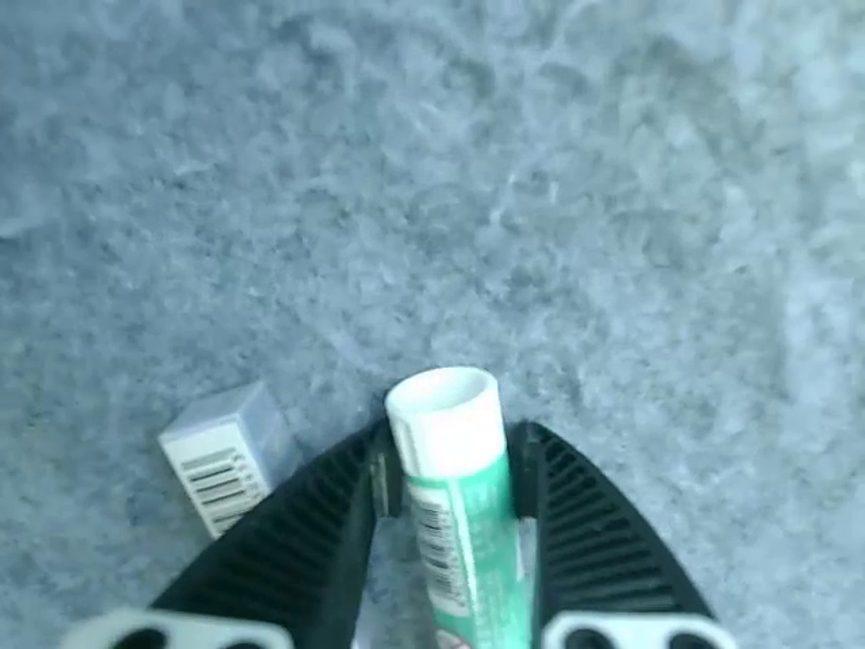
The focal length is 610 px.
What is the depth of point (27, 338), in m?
0.113
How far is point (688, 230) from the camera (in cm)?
10.6
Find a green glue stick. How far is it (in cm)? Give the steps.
Position in the image: (446, 409)
Edges: (413, 518), (512, 503)
Span in the image = sqrt((512 - 413)^2 + (518 - 503)^2) = 100 px
Physical span ≈ 1.8 cm
Distance from the camera = focal length * physical span / span in the image = 610 * 1.8 / 100 = 11.0 cm
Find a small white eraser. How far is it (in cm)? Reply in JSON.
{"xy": [230, 446], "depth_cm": 10.4}
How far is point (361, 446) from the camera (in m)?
0.112
